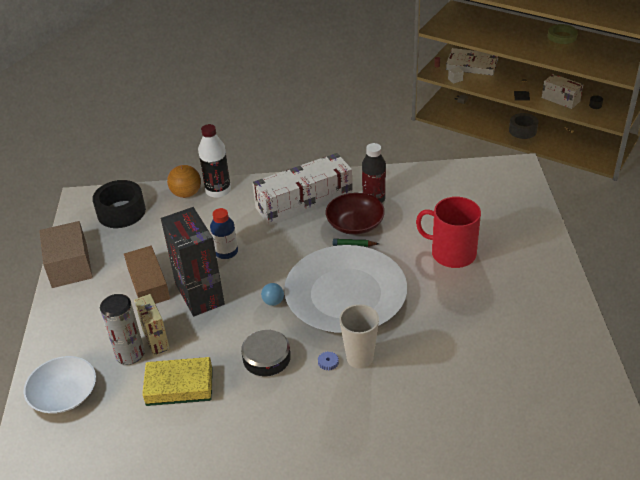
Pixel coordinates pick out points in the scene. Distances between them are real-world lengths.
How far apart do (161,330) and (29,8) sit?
2.989 meters

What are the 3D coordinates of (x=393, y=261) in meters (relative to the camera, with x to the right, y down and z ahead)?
(0.142, 0.042, 1.660)

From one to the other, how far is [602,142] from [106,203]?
86.02 inches

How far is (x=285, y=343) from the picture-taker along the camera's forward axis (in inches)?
59.00

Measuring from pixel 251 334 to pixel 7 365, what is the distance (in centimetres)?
143.6

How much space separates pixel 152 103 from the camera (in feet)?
12.214

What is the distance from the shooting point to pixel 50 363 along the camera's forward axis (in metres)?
1.501

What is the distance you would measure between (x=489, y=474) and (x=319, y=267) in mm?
534

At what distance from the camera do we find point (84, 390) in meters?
1.478

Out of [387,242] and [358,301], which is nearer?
[358,301]

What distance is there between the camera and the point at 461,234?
160.9cm

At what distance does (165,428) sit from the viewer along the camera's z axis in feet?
4.657

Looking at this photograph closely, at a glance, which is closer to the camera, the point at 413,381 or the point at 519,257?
the point at 413,381

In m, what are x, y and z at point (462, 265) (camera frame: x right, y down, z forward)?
(0.277, 0.050, 1.665)

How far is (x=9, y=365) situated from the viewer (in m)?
2.655

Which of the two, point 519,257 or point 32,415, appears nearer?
point 32,415

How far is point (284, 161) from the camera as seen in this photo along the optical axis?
3.369m
